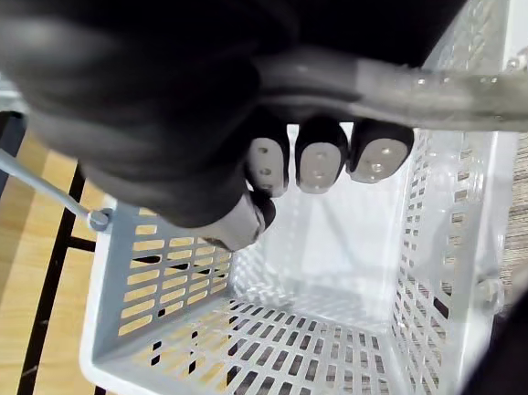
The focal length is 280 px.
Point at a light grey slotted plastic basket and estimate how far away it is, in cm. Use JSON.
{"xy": [361, 305], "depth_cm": 30.3}
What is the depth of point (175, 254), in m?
0.278
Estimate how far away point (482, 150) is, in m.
0.134
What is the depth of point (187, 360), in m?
0.224
